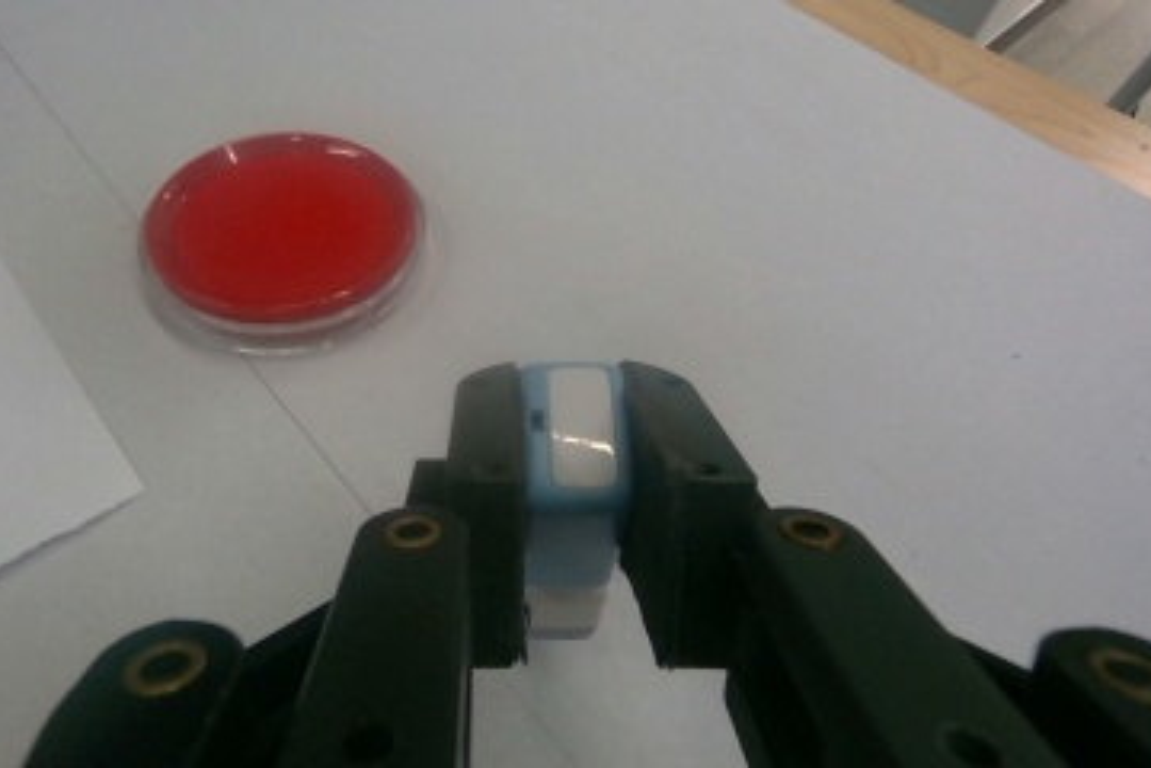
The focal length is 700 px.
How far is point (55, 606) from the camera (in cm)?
14.7
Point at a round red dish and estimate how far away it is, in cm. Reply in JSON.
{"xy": [286, 216], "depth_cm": 20.1}
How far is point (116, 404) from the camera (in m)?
0.176
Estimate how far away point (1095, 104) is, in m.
0.332
